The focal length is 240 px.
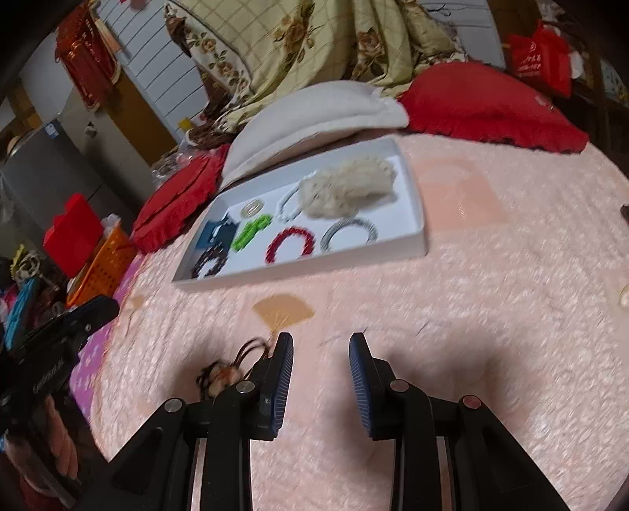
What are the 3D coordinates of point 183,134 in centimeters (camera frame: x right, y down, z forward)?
(-75.9, -82.8, 105.3)

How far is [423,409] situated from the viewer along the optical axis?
0.066 meters

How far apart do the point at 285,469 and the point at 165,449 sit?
0.144 metres

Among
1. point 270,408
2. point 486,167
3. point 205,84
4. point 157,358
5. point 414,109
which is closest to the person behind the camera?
point 270,408

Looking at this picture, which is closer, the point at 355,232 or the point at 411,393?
the point at 411,393

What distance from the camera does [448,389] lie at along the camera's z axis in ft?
0.452

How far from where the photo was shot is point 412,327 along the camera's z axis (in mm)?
177

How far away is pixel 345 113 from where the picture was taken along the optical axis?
343mm

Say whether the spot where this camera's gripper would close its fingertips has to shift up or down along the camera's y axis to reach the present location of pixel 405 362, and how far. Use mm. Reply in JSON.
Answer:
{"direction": "down", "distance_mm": 25}

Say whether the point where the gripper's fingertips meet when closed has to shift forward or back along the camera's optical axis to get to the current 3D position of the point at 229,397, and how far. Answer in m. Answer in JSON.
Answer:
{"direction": "back", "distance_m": 0.060}

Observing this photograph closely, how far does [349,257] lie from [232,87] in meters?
1.070

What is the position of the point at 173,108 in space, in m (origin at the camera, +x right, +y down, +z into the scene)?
(-0.790, -0.948, 0.918)

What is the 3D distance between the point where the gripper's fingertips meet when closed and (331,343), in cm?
7.2

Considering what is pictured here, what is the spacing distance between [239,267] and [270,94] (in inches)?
33.16

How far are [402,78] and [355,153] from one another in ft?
2.247

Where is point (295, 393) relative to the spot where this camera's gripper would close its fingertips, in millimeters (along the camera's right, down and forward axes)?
(-18, 58, 55)

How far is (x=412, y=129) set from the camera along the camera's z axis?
338mm

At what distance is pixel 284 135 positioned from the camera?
0.392 metres

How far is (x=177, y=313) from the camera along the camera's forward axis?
0.320 metres

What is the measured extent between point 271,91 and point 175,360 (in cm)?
97.3

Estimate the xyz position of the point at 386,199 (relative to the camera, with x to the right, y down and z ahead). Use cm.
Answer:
(8.4, -9.5, 27.1)

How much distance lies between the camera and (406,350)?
0.552 ft

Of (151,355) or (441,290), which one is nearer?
(441,290)

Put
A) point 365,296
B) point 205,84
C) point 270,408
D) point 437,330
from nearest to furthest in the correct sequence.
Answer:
point 270,408 → point 437,330 → point 365,296 → point 205,84

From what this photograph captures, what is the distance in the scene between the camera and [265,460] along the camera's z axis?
0.509 ft

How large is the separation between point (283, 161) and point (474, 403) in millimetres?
516

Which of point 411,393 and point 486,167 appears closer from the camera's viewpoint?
point 411,393
